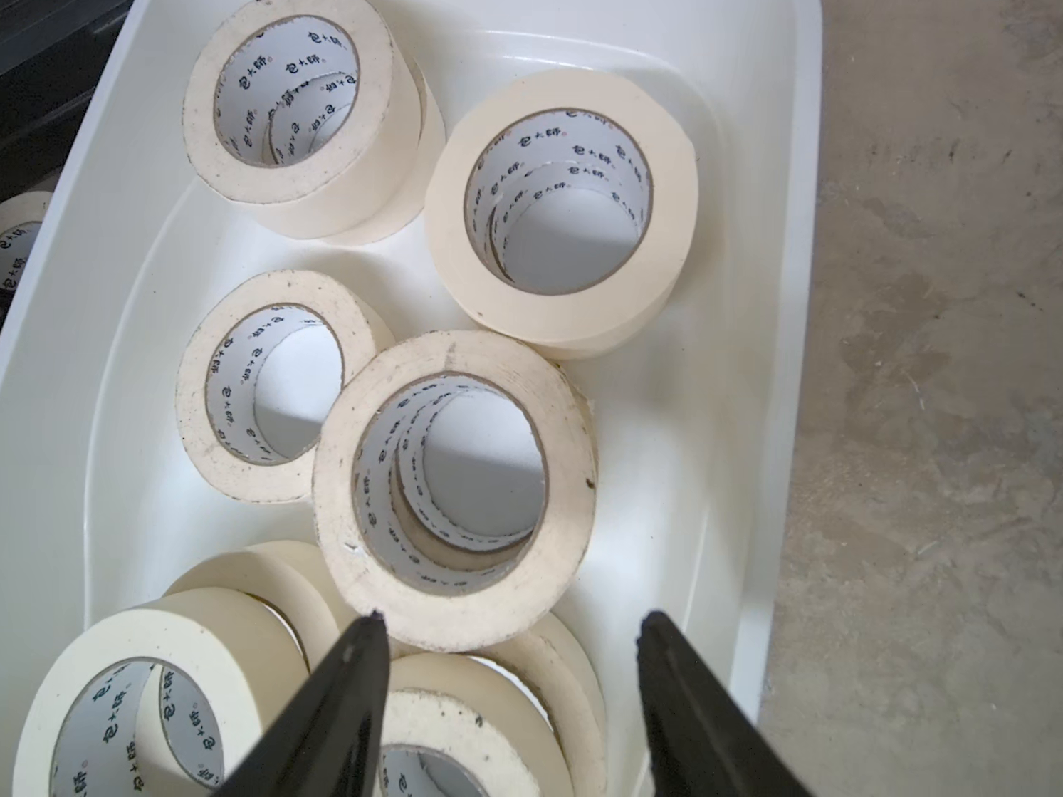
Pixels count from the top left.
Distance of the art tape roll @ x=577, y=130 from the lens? The art tape roll @ x=577, y=130 sits about 8.7 inches away.
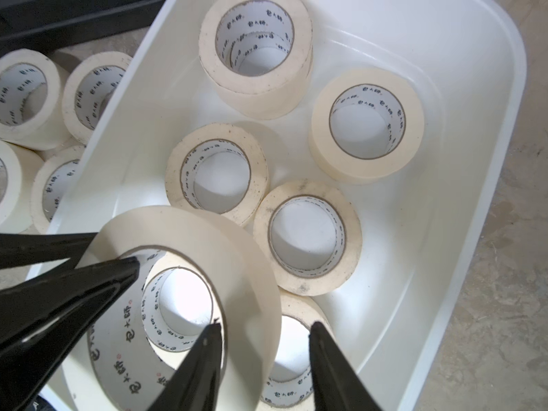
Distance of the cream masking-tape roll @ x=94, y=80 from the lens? The cream masking-tape roll @ x=94, y=80 sits about 11.7 inches away.
